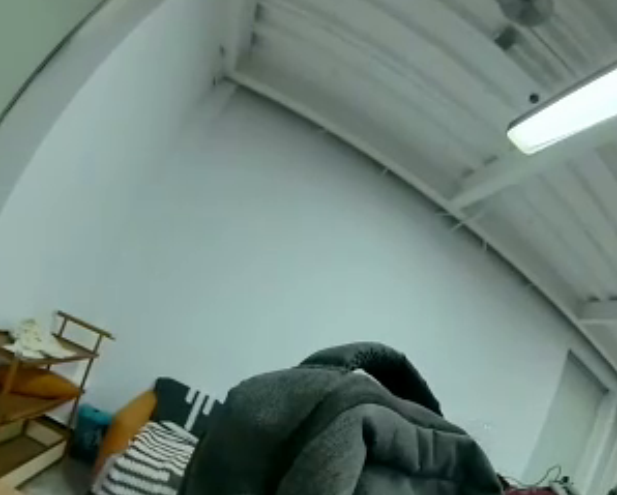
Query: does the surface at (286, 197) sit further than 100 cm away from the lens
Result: Yes
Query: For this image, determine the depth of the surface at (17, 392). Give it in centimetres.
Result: 104.8 cm
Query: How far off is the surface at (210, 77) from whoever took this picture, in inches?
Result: 96.4 in
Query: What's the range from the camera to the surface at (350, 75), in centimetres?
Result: 242.7 cm
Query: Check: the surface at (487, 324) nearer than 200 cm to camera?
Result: No
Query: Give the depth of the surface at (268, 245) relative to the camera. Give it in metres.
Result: 2.430 m
